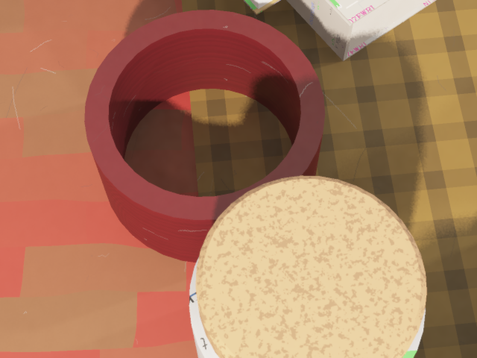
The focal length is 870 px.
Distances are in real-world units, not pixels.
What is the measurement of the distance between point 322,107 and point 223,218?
0.097m

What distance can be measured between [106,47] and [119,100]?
65 mm

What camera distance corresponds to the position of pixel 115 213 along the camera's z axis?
1.224 feet

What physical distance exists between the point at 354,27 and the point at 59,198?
15.2 centimetres

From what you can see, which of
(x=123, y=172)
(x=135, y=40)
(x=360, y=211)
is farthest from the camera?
(x=135, y=40)

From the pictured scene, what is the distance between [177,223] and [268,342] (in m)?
0.093

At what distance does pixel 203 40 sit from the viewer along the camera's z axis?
1.203 feet

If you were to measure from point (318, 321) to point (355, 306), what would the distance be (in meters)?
0.012

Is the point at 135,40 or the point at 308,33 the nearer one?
the point at 135,40

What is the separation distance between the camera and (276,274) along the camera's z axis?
0.837 ft

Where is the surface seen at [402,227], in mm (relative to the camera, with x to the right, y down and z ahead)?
(49, 14, 262)

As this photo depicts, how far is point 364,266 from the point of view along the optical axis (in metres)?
0.256

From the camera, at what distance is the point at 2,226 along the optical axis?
1.237ft

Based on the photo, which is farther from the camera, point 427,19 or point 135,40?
point 427,19

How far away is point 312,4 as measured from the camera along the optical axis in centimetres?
40.2

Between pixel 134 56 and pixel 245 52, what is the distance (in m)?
0.048

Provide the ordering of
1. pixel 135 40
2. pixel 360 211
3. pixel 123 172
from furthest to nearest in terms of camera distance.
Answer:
1. pixel 135 40
2. pixel 123 172
3. pixel 360 211

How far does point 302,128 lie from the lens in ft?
1.112

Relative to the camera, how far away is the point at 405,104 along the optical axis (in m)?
0.398

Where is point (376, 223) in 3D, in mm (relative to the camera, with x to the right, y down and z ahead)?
(42, 13, 262)

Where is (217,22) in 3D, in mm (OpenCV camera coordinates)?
(-9, -65, 360)

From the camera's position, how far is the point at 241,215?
263 mm

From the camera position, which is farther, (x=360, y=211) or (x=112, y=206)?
(x=112, y=206)
